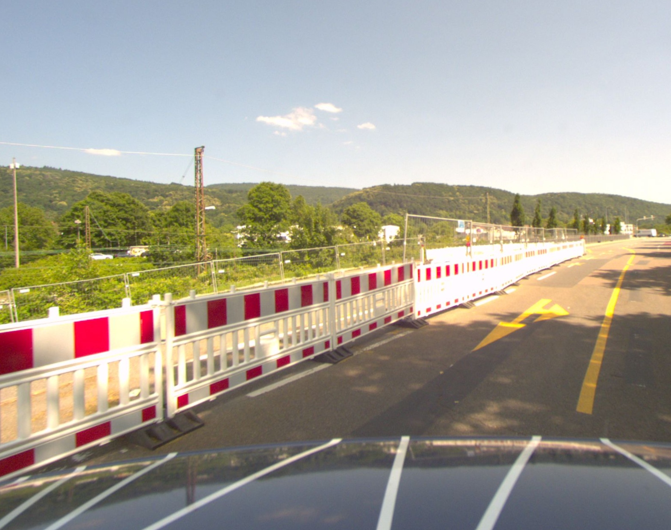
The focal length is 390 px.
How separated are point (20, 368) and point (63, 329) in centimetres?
1953

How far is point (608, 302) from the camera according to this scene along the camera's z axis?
341 inches

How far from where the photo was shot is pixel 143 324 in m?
17.7

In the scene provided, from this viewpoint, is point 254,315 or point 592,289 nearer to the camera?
point 254,315

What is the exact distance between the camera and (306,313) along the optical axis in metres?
4.71

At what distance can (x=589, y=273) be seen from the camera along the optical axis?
14524mm

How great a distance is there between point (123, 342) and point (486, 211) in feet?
217

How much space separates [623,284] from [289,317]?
12020mm

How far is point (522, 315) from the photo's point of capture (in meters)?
7.71

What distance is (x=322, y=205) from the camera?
2939 centimetres

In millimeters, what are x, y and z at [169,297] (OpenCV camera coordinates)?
(-8779, 1698, 23832)

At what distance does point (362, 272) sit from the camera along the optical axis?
80.0 feet

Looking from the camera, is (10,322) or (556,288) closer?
(556,288)

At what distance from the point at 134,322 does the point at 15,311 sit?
653 cm

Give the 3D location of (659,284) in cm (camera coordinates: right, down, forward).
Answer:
(1053, 69, 1090)

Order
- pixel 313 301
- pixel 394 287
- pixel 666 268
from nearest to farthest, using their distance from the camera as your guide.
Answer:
1. pixel 313 301
2. pixel 394 287
3. pixel 666 268

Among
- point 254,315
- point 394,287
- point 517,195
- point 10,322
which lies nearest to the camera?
point 254,315

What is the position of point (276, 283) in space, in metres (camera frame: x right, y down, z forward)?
(-3.35, 1.12, 25.46)

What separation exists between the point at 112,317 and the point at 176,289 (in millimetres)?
3420

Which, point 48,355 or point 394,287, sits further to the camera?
point 394,287

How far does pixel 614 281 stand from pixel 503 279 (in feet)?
17.6

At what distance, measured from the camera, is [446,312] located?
7.65 meters

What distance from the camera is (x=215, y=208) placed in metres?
34.1
